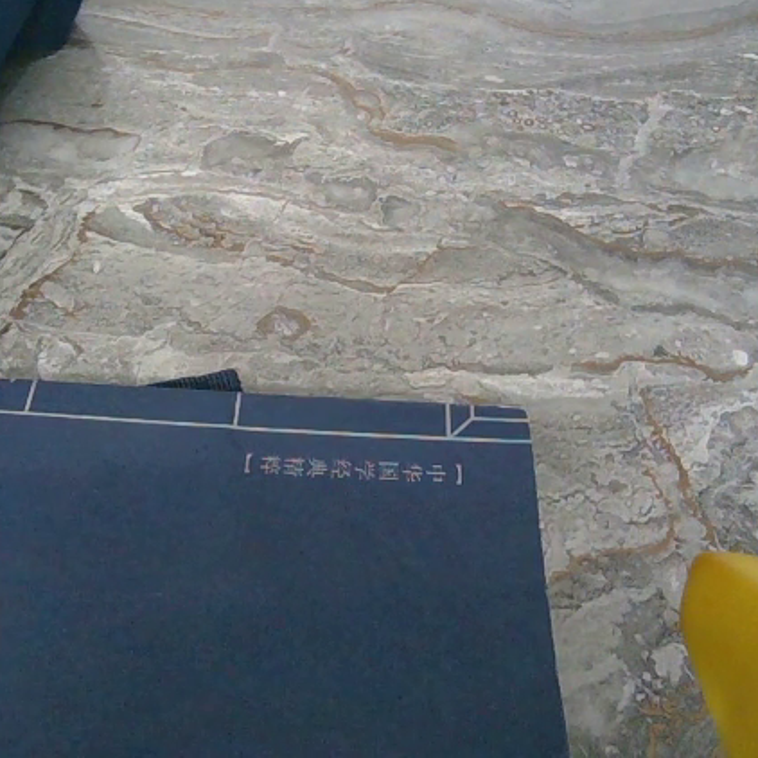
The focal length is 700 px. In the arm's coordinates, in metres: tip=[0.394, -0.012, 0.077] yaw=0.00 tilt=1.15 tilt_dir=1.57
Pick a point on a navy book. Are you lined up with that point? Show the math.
Navy book: at (149, 581)
Spot straight below the gripper: (341, 684)
Gap right in the picture: about -0.038 m
Gap up in the picture: about 0.020 m
Picture right, in the arm's axes = (cos(yaw), sin(yaw)) = (cos(0.00), sin(0.00)) = (1.000, 0.000)
Picture up, in the arm's axes = (-sin(yaw), cos(yaw)) = (0.000, 1.000)
Move = gap right * picture right + gap up * picture up = -0.038 * (1.000, 0.000) + 0.020 * (0.000, 1.000) = (-0.038, 0.020) m
Target = tip + move = (0.394, -0.012) + (-0.038, 0.020) = (0.356, 0.008) m
Distance to move = sqrt((-0.038)^2 + 0.020^2) = 0.043 m
Lined up (within 0.02 m)? 0.043 >= 0.02, so no
